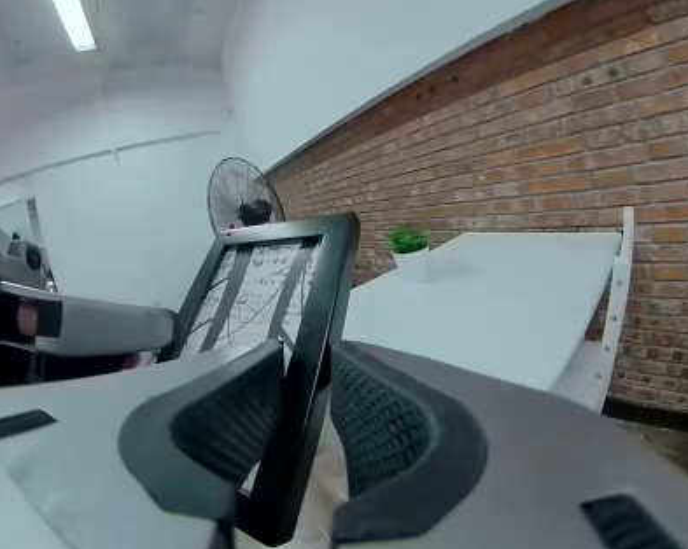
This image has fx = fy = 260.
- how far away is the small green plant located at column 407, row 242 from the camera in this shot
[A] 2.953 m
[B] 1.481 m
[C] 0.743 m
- C
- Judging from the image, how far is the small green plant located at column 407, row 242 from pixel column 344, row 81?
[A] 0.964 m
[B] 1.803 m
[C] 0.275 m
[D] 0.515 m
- A
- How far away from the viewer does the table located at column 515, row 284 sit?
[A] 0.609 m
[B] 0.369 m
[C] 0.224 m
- A
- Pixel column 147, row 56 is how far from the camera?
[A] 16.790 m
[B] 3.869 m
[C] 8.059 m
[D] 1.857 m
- D
